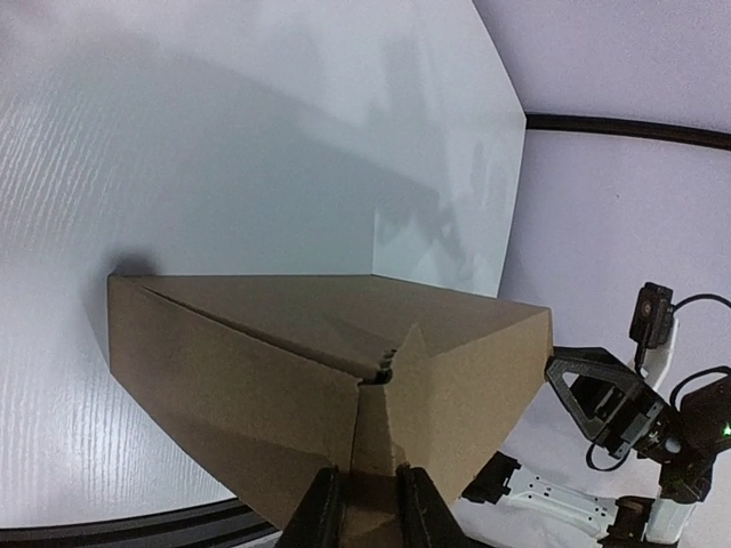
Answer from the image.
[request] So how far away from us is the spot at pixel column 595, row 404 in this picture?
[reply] 0.267 metres.
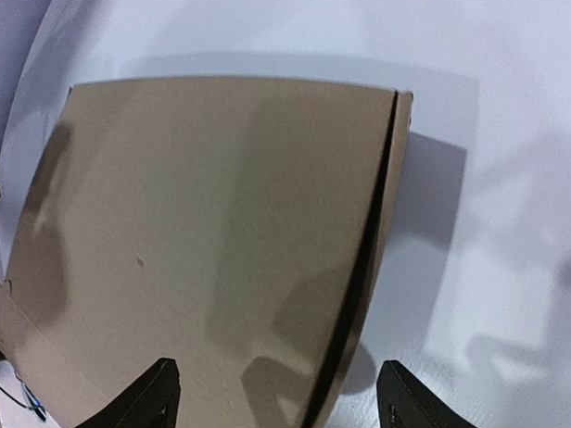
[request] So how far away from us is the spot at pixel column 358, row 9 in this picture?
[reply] 0.181 metres.
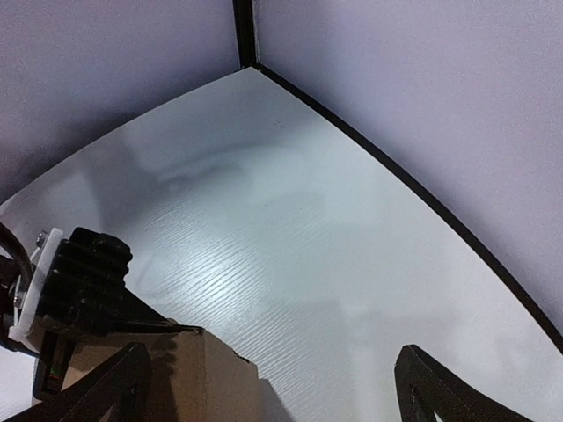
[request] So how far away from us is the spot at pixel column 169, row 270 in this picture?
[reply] 0.350 metres.
